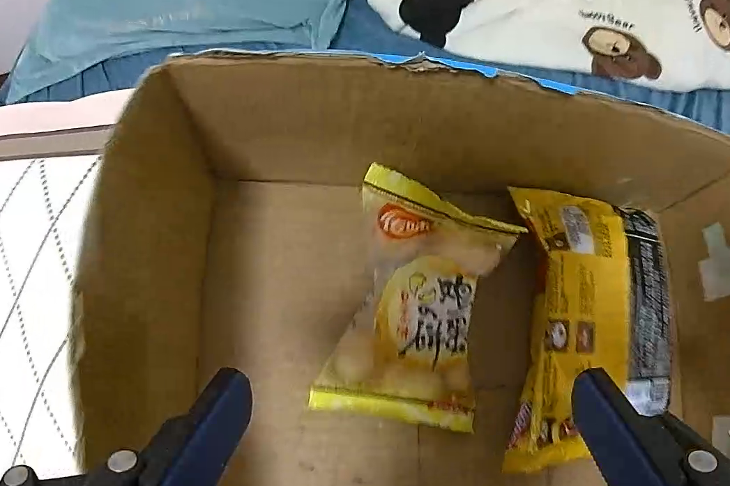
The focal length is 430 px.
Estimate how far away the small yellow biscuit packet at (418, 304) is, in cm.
20.4
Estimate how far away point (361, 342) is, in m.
0.19
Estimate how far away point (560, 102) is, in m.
0.17
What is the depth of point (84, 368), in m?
0.10
